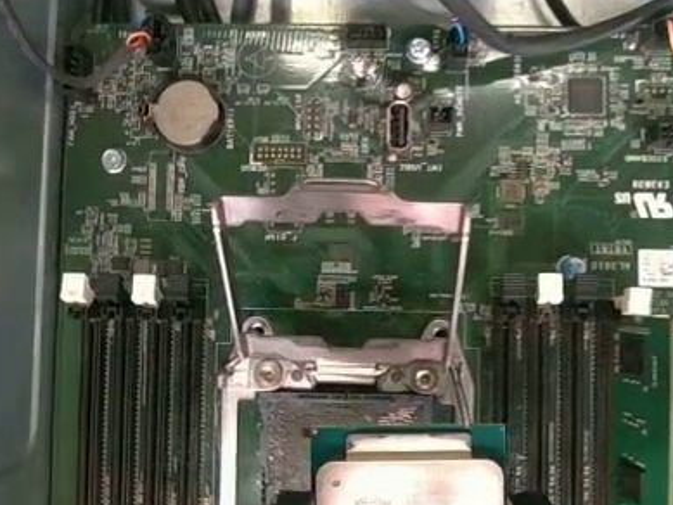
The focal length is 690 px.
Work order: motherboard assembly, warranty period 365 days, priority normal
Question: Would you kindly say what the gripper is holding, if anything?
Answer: A computer processor (CPU)

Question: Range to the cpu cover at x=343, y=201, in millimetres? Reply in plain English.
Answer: The cpu cover at x=343, y=201 has a depth from the camera of 208 mm.

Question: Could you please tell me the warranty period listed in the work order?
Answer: 365 days

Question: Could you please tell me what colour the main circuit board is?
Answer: Green

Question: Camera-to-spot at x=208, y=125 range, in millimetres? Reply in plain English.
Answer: Relative to the camera, the spot at x=208, y=125 sits at a depth of 210 mm.

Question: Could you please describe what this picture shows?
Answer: A processor is held over an open socket on a green computer motherboard, with memory slots on both sides and a round coin battery near the top left.

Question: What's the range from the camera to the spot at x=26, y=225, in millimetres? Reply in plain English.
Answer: From the lens, the spot at x=26, y=225 is about 203 mm away.

